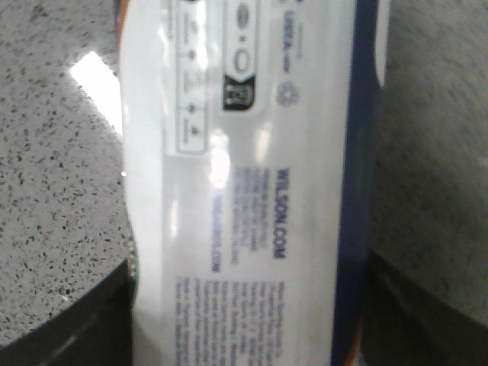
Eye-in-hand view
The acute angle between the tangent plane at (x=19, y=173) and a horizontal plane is 0°.
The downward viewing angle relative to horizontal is 83°.
